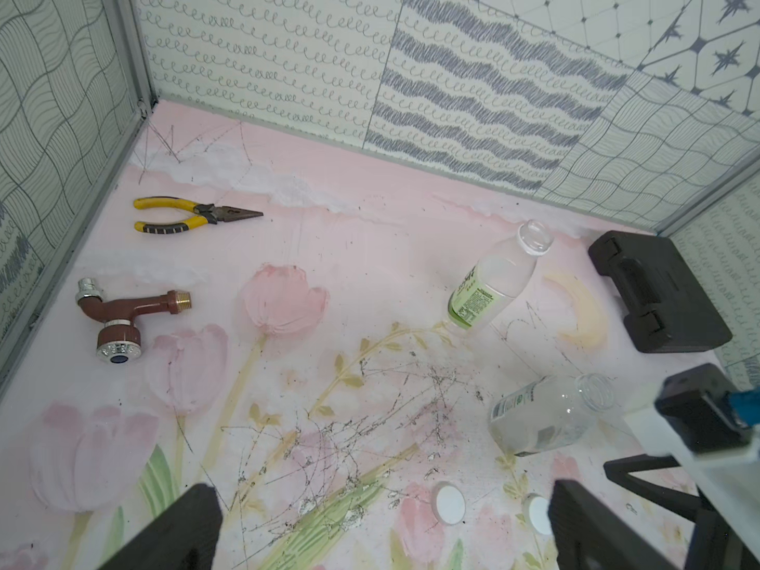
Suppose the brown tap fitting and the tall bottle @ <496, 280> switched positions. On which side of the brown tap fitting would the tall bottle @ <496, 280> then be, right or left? Left
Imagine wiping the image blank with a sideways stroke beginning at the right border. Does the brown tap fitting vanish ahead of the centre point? No
